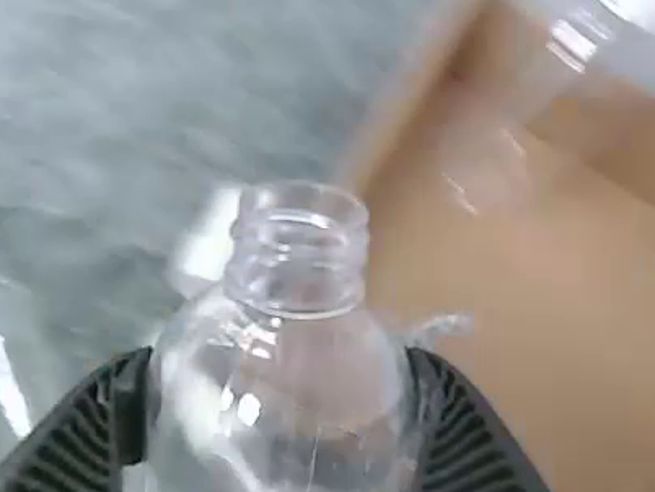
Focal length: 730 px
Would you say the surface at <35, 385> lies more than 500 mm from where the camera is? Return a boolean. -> false
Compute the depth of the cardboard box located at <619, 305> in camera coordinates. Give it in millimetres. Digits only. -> 312
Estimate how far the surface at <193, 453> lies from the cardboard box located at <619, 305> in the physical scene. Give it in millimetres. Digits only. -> 240
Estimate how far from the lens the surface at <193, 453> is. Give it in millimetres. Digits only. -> 119
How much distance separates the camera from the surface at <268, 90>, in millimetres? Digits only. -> 291
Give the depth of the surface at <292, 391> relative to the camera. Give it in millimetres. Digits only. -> 120
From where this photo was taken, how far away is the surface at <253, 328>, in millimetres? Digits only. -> 119
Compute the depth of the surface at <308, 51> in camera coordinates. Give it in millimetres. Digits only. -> 304
